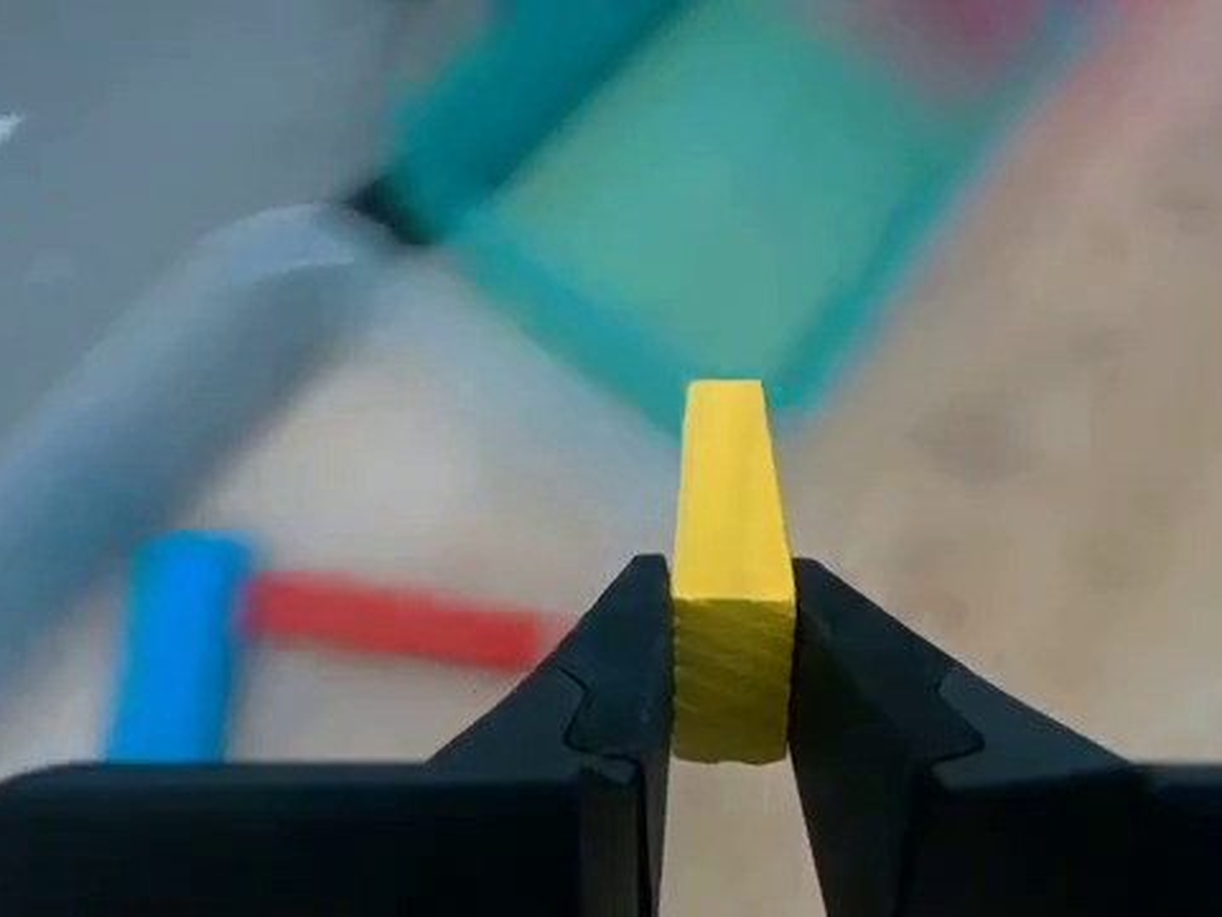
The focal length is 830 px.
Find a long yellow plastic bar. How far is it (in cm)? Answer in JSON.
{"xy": [731, 566], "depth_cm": 9.5}
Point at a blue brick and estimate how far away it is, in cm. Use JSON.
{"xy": [169, 668], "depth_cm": 20.2}
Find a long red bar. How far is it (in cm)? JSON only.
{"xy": [388, 620], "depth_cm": 22.4}
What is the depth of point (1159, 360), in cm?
29.1
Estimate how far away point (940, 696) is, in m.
0.069
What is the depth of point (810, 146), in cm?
29.1
